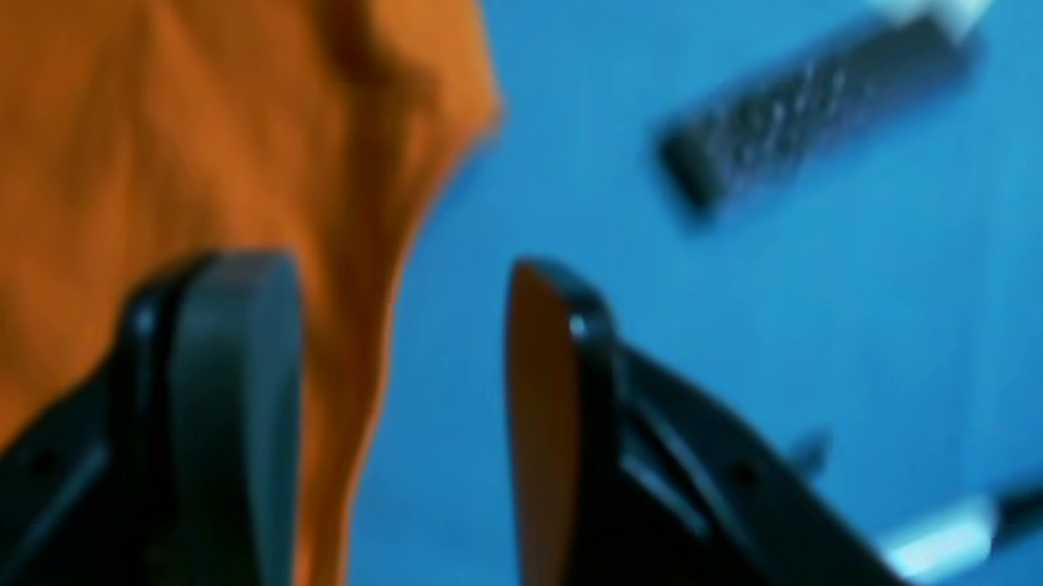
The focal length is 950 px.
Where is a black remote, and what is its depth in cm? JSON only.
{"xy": [740, 145], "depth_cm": 35.6}
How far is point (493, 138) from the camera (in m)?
0.342
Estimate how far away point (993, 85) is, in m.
0.413
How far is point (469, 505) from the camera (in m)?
0.307
